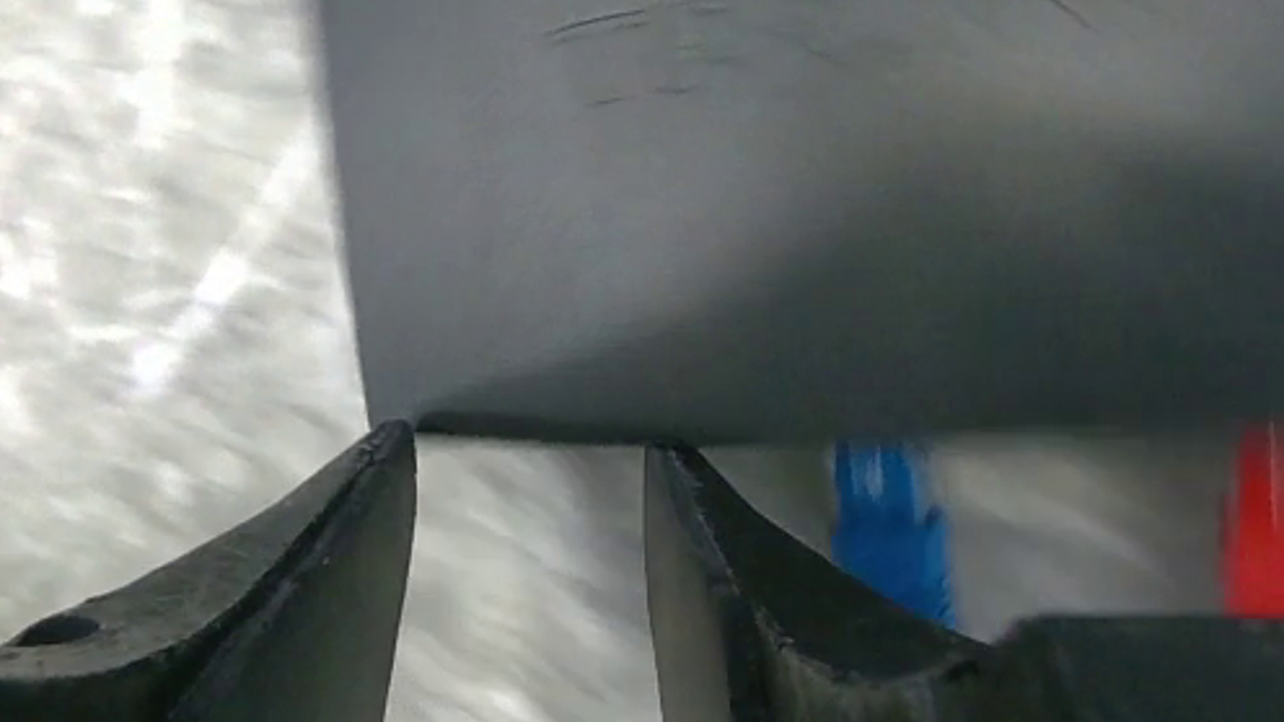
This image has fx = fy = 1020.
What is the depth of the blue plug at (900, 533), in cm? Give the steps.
Physical size ~ 1.5 cm
Edges: (834, 539), (945, 530)
Apparent size = sqrt((945 - 834)**2 + (539 - 530)**2) = 111 px
Depth = focal length * physical size / apparent size = 1020 * 1.5 / 111 = 13.8 cm
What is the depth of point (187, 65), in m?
0.196
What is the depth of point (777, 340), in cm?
13.7
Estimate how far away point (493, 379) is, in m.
0.159
